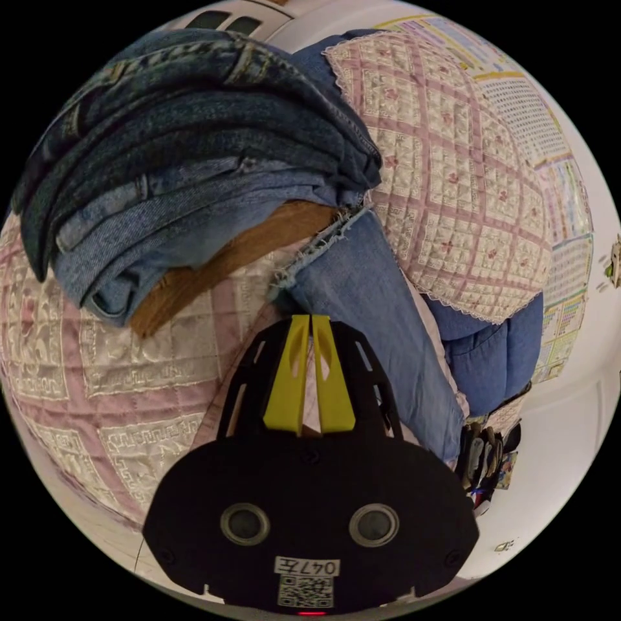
What is the depth value of pixel <449, 255>, in cm? Return JSON. -> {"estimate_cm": 46.9}
Figure out whether pixel <210, 358> or pixel <248, 325> is nearer the camera. Return JSON. -> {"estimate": "pixel <210, 358>"}
Report the depth value at pixel <433, 365>. (in cm) Return JSON. -> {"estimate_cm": 64.6}
What's the range from the camera to pixel <439, 200>, in cm? Return JSON. -> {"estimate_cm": 38.1}
How far back from the lens is pixel <246, 246>, in cm? Return JSON. -> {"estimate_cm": 24.2}
